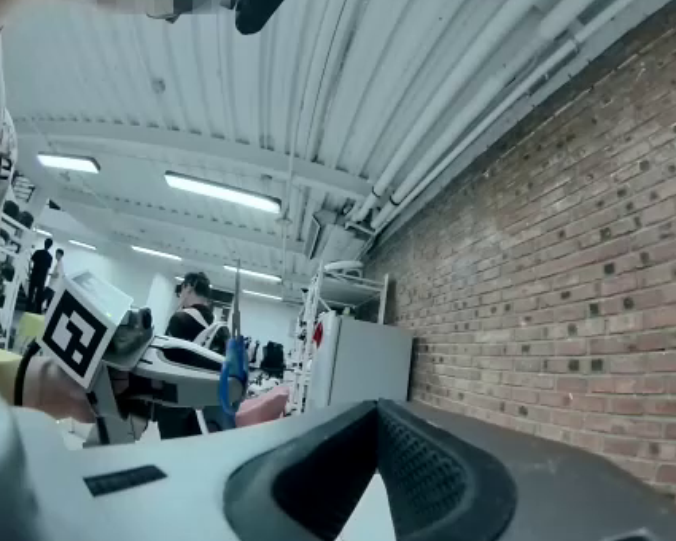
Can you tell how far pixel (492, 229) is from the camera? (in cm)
105.0cm

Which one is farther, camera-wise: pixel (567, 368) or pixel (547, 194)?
pixel (547, 194)

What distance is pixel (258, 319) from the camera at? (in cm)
490.6cm

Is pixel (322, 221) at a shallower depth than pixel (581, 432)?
no

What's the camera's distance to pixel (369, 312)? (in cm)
249.8cm

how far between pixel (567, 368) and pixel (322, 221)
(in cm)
253.1cm

